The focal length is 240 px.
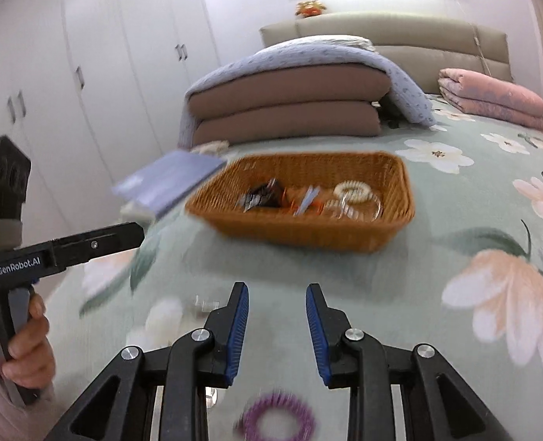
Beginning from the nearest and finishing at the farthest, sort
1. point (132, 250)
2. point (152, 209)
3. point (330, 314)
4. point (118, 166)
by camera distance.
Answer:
1. point (330, 314)
2. point (132, 250)
3. point (152, 209)
4. point (118, 166)

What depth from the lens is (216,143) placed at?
66.7cm

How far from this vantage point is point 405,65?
3.718 ft

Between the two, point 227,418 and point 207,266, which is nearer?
point 227,418

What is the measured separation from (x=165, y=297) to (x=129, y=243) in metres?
0.105

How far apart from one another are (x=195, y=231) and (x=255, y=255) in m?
0.129

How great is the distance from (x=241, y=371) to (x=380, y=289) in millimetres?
155

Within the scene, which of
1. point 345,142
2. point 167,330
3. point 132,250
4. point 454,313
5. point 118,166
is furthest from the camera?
point 118,166

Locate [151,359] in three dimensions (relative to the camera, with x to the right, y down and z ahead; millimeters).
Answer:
(-42, 48, 66)

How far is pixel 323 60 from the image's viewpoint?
0.540 metres

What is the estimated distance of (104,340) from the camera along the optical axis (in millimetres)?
222

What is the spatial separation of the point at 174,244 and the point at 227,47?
6.681ft

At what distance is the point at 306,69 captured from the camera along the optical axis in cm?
56.6

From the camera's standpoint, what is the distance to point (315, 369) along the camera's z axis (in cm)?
16.7

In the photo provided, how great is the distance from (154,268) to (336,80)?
2.022 feet

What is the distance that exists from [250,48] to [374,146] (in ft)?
5.613

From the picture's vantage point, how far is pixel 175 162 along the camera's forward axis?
58.1 cm

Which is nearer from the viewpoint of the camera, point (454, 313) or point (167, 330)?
point (454, 313)

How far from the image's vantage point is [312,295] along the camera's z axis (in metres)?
0.105

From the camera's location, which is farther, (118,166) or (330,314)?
(118,166)

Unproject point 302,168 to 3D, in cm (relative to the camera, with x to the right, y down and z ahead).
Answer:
(5.1, -8.6, 38.8)

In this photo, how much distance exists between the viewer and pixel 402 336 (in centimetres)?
16.8

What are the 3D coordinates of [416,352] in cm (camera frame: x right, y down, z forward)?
(4.8, 4.4, 6.0)
